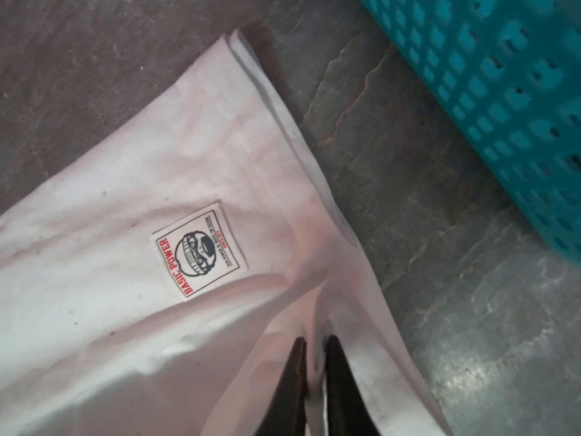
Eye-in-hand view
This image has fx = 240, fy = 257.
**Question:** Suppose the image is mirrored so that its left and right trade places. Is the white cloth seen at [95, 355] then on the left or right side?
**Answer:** right

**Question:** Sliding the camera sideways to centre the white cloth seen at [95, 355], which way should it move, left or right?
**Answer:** left

